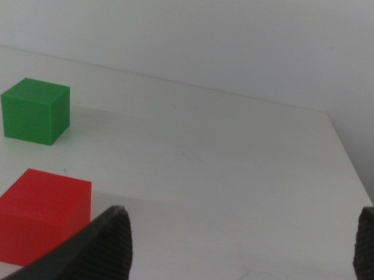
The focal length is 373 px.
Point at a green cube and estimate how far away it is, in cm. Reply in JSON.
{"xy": [35, 109], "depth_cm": 40.2}
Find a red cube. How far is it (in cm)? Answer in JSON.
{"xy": [41, 212], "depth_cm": 26.3}
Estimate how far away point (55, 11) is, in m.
0.584
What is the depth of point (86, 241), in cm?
8.9
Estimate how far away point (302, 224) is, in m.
0.394
